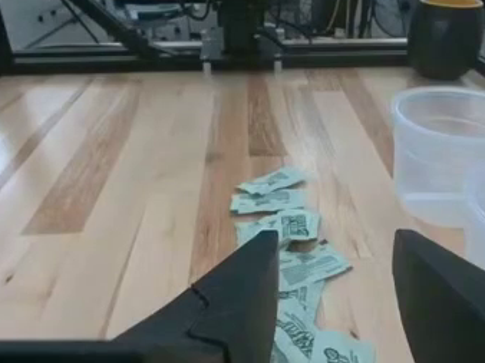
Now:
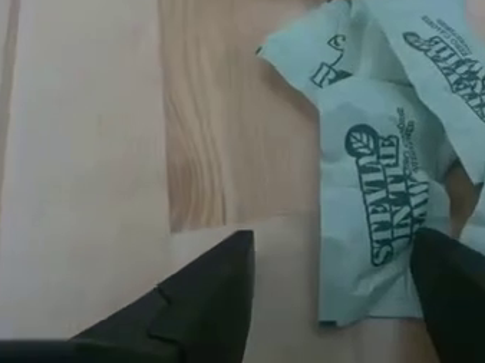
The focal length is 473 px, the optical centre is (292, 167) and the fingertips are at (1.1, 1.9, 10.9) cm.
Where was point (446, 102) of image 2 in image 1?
[290, 349]
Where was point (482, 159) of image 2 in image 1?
out of view
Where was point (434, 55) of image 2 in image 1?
[287, 329]
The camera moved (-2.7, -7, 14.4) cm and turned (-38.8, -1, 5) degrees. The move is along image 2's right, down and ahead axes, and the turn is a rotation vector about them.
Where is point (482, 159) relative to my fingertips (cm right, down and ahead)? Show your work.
Same point in image 1: out of view, so can't triangulate
Depth by eye ≈ 10.6 cm
Right of the camera = (x - centre x) · depth / focal length = (482 - 292) · 10.6 / 473 = 4.3 cm
Down from the camera = (y - centre y) · depth / focal length = (159 - 167) · 10.6 / 473 = -0.2 cm
Offset = (right, down, depth) - fingertips = (4.3, -0.2, 10.6) - (1.1, 1.9, 10.9) = (3.2, -2.1, -0.3) cm
Between the fingers? no
